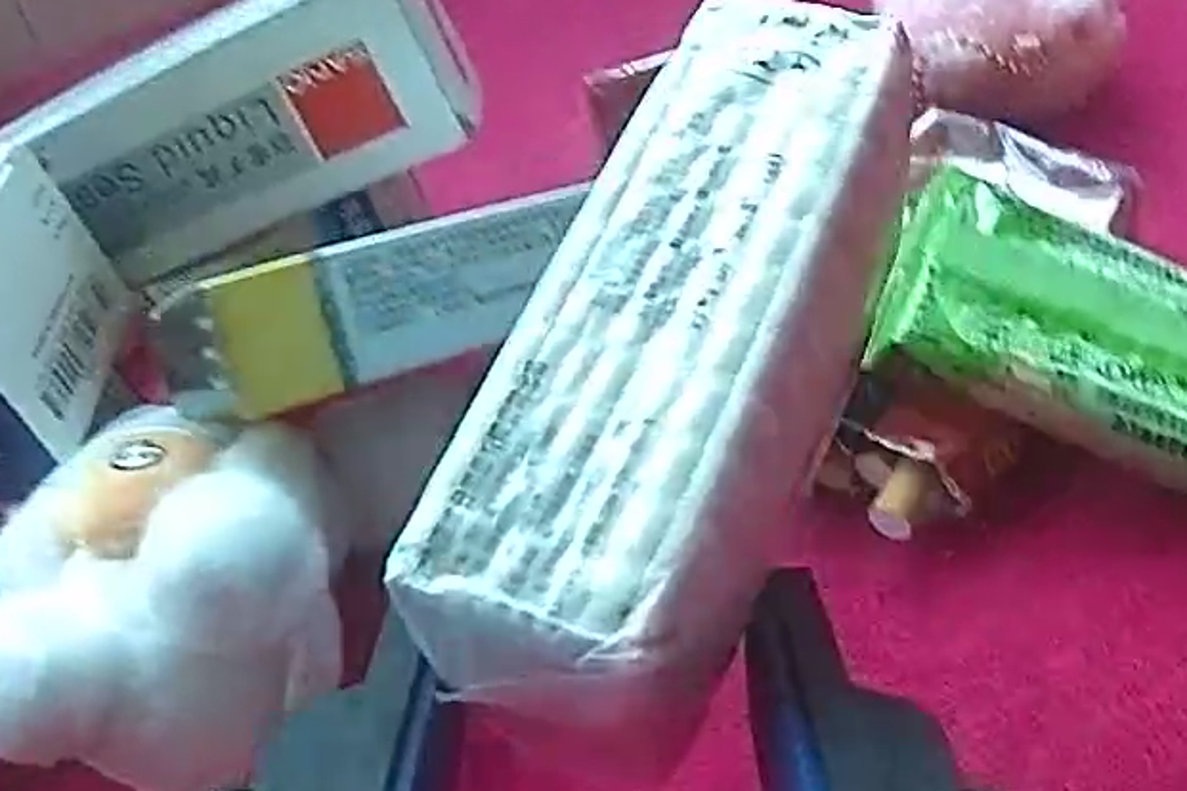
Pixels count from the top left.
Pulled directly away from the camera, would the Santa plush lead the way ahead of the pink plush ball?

no

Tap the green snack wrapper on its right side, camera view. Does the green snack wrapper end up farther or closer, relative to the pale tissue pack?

closer

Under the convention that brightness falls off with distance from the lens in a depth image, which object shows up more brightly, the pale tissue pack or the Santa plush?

the pale tissue pack

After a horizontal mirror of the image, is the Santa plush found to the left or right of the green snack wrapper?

right

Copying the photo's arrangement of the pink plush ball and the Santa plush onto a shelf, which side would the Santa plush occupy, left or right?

left

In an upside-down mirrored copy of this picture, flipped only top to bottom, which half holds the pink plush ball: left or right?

right

